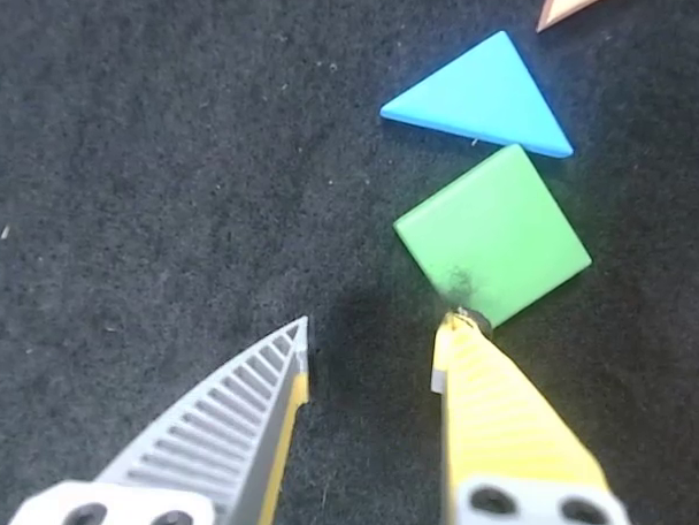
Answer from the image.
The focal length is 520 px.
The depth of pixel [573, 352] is 13.7 centimetres.
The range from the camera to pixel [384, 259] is 13.3 centimetres.
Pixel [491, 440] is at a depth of 8.5 centimetres.
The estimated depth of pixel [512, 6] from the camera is 12.8 centimetres.
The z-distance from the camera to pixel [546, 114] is 12.6 centimetres.
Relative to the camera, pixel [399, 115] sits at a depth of 12.7 centimetres.
